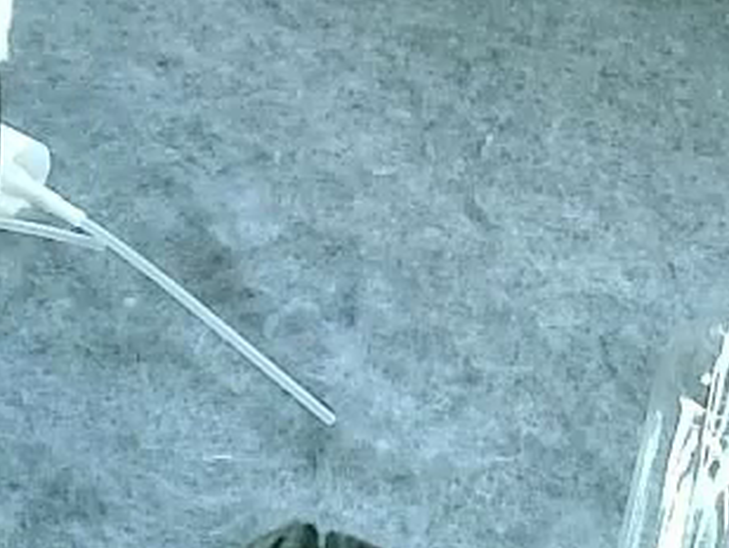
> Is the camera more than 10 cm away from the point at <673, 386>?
yes
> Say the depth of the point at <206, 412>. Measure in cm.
26.2 cm
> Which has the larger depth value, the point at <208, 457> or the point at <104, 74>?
the point at <104, 74>
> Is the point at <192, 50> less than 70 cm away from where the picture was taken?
yes
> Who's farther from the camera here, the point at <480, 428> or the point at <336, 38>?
the point at <336, 38>
